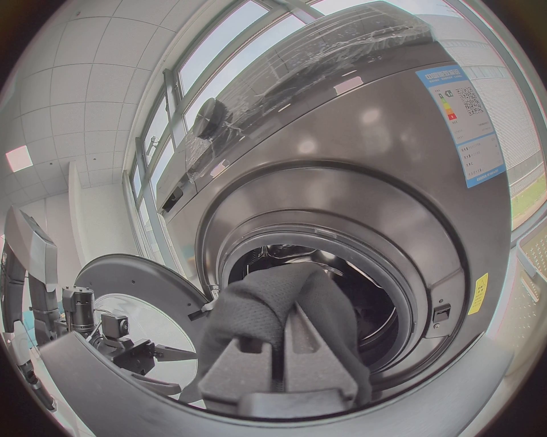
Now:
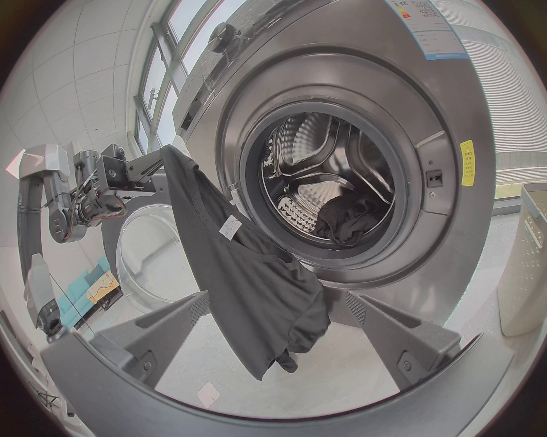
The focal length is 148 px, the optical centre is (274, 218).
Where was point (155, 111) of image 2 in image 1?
[153, 158]
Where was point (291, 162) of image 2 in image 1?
[281, 246]
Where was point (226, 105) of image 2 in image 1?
[208, 207]
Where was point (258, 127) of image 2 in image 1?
[244, 245]
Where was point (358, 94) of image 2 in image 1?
[374, 232]
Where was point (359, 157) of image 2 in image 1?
hidden
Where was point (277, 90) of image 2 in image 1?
[269, 208]
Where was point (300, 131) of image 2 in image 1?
hidden
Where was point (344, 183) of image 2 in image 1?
[336, 271]
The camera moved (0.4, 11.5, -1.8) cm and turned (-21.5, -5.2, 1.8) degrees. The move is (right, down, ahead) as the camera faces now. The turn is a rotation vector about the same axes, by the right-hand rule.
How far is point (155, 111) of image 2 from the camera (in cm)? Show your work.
Same point in image 1: (153, 158)
Lens distortion: too large to triangulate
Depth by eye ≈ 146.9 cm
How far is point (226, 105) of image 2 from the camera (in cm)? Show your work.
Same point in image 1: (208, 207)
Lens distortion: too large to triangulate
Depth by eye ≈ 22.4 cm
